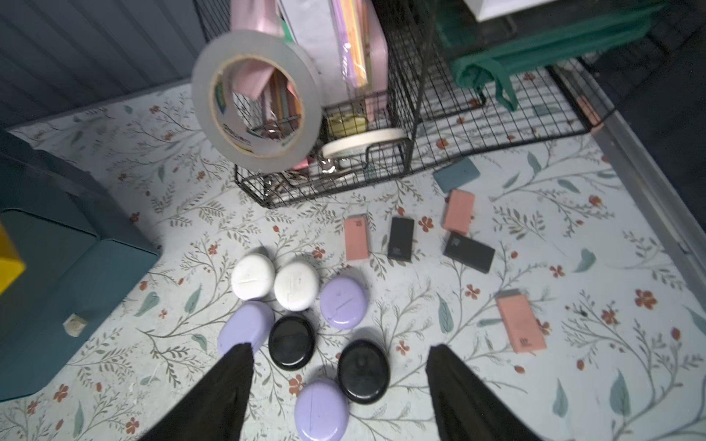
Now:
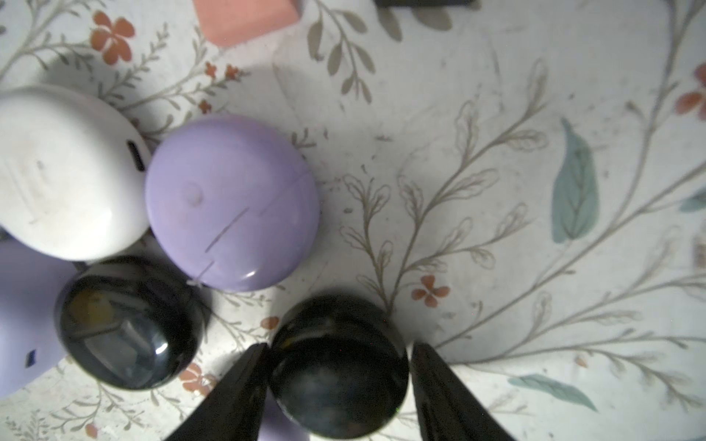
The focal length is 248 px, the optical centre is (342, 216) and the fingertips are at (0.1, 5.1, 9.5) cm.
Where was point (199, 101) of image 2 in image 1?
[336, 271]
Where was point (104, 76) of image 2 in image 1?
[311, 260]
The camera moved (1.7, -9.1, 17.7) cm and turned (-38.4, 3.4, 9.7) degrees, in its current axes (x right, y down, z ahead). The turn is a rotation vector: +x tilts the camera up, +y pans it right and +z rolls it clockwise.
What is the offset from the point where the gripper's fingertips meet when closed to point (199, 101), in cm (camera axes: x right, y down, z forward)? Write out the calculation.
Match in image 1: (336, 271)
Lens distortion: small
Without the rotation = (336, 271) rotated by (38.4, -3.4, -9.7) degrees = (314, 98)
Shift in x = 314 − 199 = 115 px
Pixels from centre = 314 − 342 = -28 px
Depth = (focal length × move right − pixels from centre × move ahead) / shift = (248 × 1.7 − (-28) × 17.7) / 115 = (421.6 − (-495.6)) / 115 = 917.2 / 115 = 8.0 cm
Right of the camera ≈ -4.6 cm
Down from the camera ≈ -3.4 cm
Offset = (right, down, depth) − fingertips = (-4.6, -3.4, 8.0) − (0.1, 5.1, 9.5) = (-4.7, -8.5, -1.5) cm
Between the fingers? no
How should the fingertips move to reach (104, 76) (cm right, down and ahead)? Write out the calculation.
Match in image 1: (311, 260)
Lens distortion: small
Without the rotation = (311, 260) rotated by (38.4, -3.4, -9.7) degrees = (284, 90)
Shift in x = 284 − 104 = 180 px
Pixels from centre = 284 − 342 = -58 px
Depth = (focal length × move right − pixels from centre × move ahead) / shift = (248 × 1.7 − (-58) × 17.7) / 180 = (421.6 − (-1026.6)) / 180 = 1448.2 / 180 = 8.0 cm
Right of the camera ≈ -7.7 cm
Down from the camera ≈ -4.3 cm
Offset = (right, down, depth) − fingertips = (-7.7, -4.3, 8.0) − (0.1, 5.1, 9.5) = (-7.8, -9.4, -1.5) cm
Between the fingers? no
